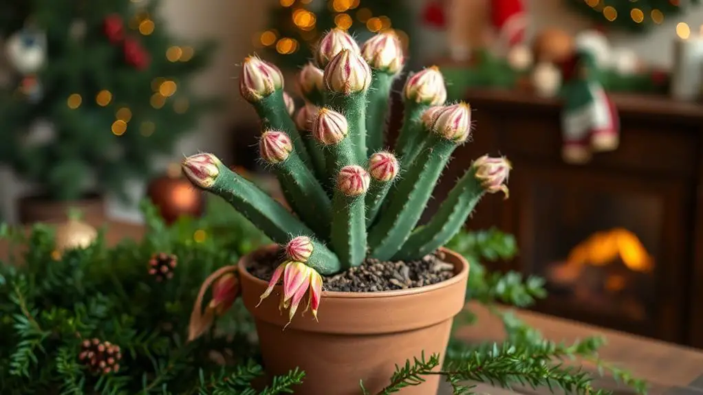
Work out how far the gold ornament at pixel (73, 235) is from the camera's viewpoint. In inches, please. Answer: 48.6 in
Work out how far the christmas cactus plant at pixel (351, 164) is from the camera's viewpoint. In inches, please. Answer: 33.1 in
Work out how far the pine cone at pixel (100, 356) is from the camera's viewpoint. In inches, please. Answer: 35.5 in
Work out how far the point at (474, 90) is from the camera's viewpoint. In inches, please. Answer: 95.2 in
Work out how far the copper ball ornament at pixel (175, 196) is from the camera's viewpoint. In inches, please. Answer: 65.4 in
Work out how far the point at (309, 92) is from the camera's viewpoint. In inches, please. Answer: 36.1 in
